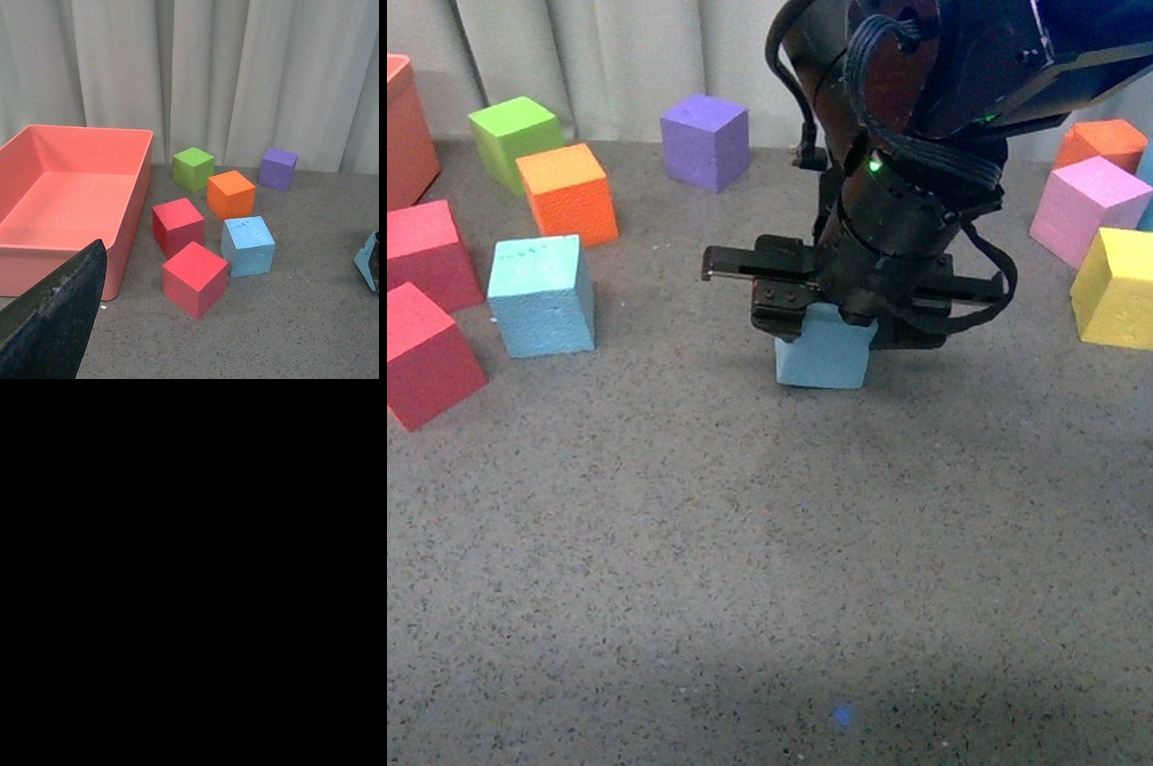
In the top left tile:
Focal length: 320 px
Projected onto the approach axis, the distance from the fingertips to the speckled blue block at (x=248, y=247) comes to 24.9cm.
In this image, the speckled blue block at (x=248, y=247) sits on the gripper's right.
